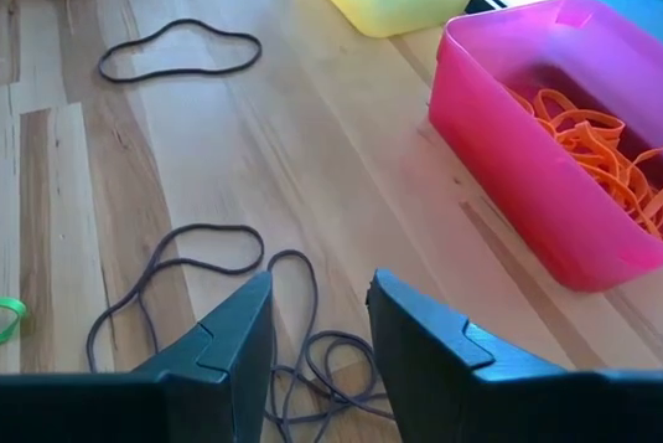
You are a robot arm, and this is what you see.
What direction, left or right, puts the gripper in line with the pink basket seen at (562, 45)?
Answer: Right
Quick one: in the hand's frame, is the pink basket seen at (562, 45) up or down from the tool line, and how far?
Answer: Up by 7 cm
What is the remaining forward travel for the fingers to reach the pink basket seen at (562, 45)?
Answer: 23 cm
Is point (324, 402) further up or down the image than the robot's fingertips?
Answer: Down
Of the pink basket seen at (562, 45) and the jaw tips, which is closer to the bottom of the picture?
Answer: The jaw tips
